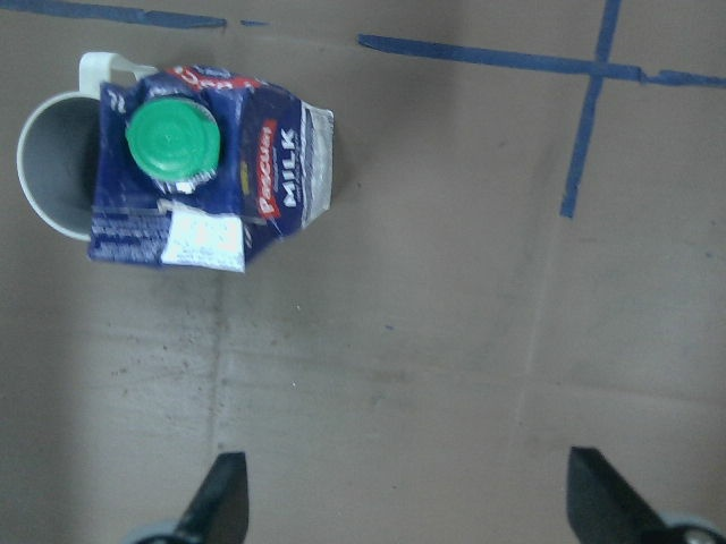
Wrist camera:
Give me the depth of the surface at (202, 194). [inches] The surface at (202, 194) sits about 8.1 inches away.
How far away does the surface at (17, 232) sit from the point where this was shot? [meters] 0.405 meters or so.
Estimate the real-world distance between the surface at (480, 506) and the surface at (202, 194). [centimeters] About 35.9 centimeters apart.
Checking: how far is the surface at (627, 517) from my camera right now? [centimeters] It's roughly 11.0 centimeters from the lens.
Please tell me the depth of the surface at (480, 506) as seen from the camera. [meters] 0.437 meters, roughly.
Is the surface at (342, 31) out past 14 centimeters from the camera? yes
